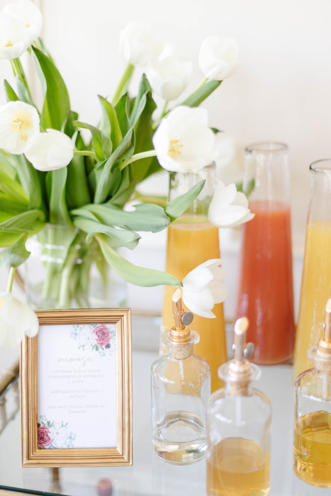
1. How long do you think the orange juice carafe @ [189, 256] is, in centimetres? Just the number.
25.3
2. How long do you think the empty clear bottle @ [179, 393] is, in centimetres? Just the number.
19.0
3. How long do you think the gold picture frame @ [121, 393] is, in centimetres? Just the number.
16.7
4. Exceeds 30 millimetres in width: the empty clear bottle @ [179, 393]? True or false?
true
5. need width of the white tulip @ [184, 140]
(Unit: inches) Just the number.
2.5
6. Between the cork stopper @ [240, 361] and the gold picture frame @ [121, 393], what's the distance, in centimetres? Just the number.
15.7
